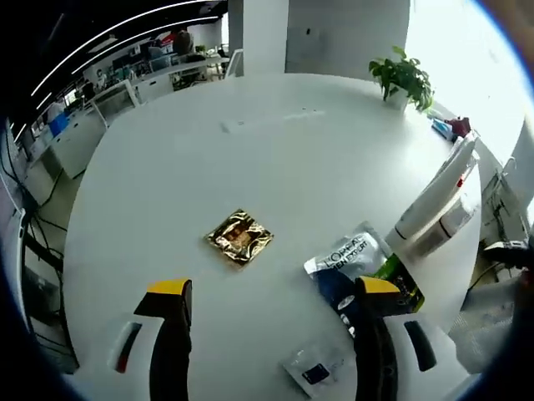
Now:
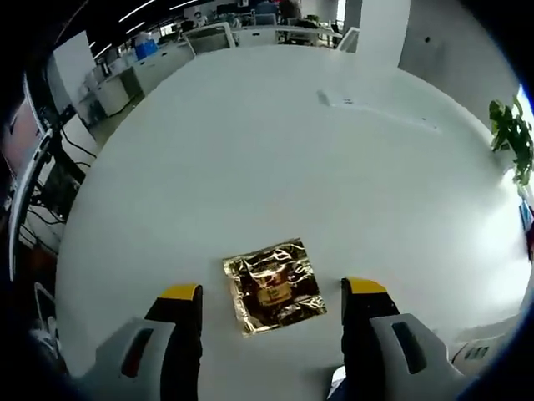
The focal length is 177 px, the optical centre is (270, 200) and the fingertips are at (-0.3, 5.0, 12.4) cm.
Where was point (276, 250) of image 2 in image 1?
[231, 218]
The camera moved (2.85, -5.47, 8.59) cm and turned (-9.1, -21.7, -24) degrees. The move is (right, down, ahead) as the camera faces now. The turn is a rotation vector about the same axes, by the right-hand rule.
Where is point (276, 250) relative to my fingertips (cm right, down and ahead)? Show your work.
Same point in image 1: (231, 218)
Lens distortion: small
Without the rotation = (231, 218) rotated by (9.1, 21.7, 24) degrees = (299, 187)
Disparity in y = 187 - 250 = -63 px
Pixels from centre = 187 - 200 = -13 px
Depth = (focal length · move down - pixels from centre · move ahead) / disparity = (177 · (-5.47) - (-13) · 8.59) / (-63) = (-968.19 - (-111.67)) / (-63) = -856.52 / (-63) = 13.6 cm
Right of the camera ≈ 0.5 cm
Down from the camera ≈ 4.0 cm
Offset = (right, down, depth) - fingertips = (0.5, 4.0, 13.6) - (-0.3, 5.0, 12.4) = (0.8, -1.0, 1.2) cm
Would the fingertips close on that exact spot? maybe
